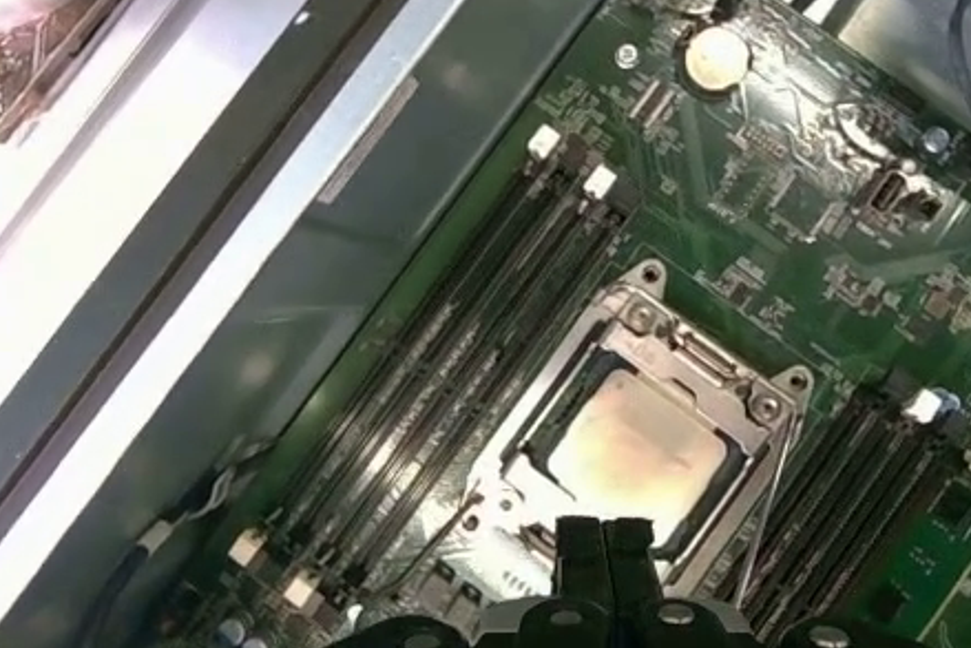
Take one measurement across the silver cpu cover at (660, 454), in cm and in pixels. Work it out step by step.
Actual size ≈ 7.6 cm
Edges: (542, 370), (747, 516)
Apparent size = √((747 − 542)² + (516 − 370)²) = 252 px
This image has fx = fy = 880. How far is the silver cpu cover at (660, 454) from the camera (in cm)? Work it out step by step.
Distance = focal length × actual size ÷ apparent size = 880 × 7.6 ÷ 252 = 26.5 cm
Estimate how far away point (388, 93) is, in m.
0.129
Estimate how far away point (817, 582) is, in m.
0.262
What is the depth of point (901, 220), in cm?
27.4
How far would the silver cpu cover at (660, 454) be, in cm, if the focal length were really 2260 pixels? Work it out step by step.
Distance = focal length × actual size ÷ apparent size = 2260 × 7.6 ÷ 252 = 68.2 cm
